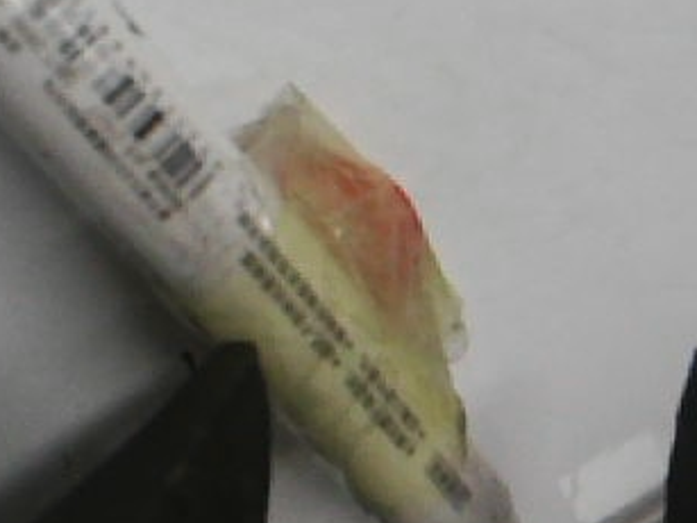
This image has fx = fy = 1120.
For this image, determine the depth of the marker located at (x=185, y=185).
The marker located at (x=185, y=185) is at a depth of 115 millimetres.
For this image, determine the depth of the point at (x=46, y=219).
The point at (x=46, y=219) is at a depth of 140 millimetres.
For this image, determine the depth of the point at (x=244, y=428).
The point at (x=244, y=428) is at a depth of 105 millimetres.
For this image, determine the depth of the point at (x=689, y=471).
The point at (x=689, y=471) is at a depth of 110 millimetres.
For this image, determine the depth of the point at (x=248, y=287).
The point at (x=248, y=287) is at a depth of 122 millimetres.
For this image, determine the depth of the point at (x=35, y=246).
The point at (x=35, y=246) is at a depth of 140 millimetres.
